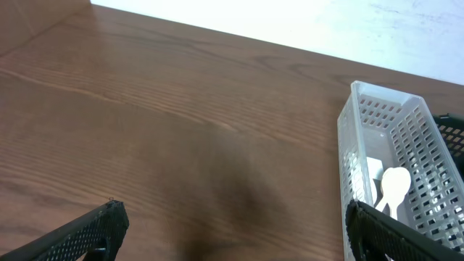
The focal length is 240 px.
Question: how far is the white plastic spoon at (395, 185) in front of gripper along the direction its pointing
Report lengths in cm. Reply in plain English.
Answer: The approach depth from the fingertips to the white plastic spoon at (395, 185) is about 21.7 cm.

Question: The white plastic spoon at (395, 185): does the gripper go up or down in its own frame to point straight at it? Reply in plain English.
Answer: In the end effector's frame, the vertical direction toward the white plastic spoon at (395, 185) is down.

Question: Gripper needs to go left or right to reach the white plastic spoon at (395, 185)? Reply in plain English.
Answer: To reach the white plastic spoon at (395, 185), the hand has to go right.

